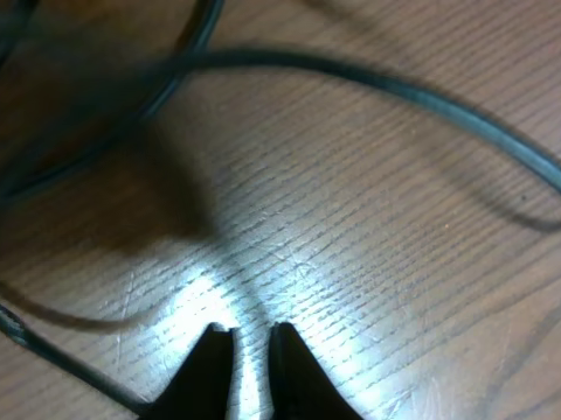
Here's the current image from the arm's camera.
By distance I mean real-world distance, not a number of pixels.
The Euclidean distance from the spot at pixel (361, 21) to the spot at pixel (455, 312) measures 12.2 cm.
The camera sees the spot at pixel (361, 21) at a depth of 12.4 cm.
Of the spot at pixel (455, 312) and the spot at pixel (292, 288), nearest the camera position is the spot at pixel (292, 288).
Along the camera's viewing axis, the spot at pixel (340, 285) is 14.5 cm out.
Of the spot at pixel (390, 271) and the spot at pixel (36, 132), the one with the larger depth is the spot at pixel (390, 271).
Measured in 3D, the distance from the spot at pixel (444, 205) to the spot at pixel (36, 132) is 14.2 cm.
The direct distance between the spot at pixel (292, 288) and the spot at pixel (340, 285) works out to 1.9 cm.
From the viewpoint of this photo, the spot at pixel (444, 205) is 15.2 cm away.
